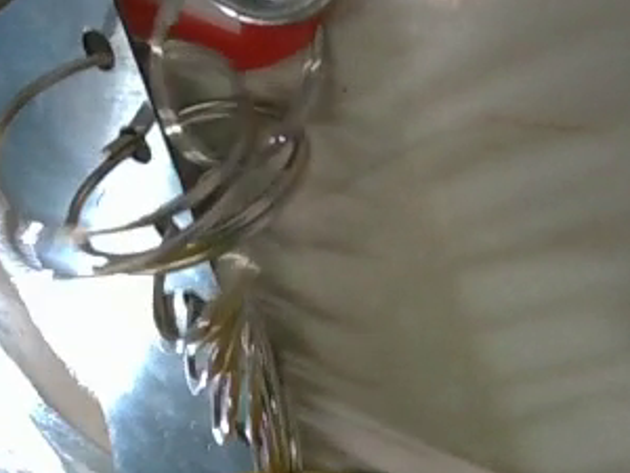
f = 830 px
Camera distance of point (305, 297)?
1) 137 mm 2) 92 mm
2
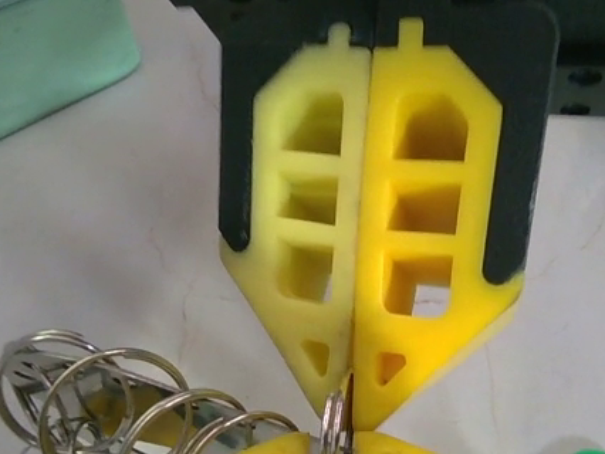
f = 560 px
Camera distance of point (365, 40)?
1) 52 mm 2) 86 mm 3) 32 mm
2
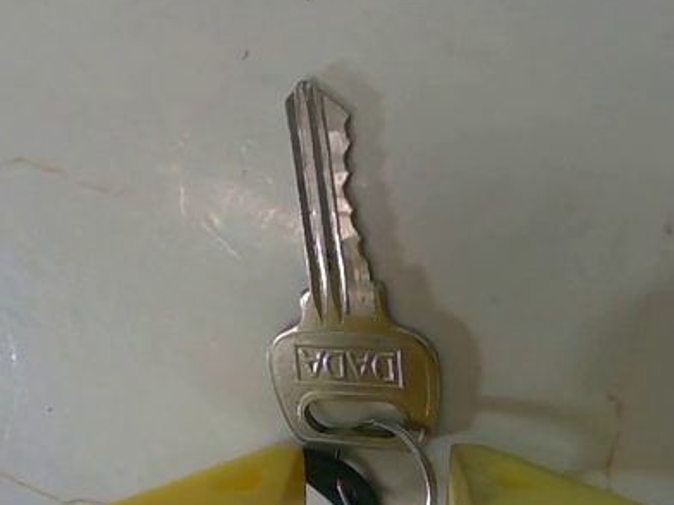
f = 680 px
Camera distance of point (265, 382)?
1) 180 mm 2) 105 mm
2
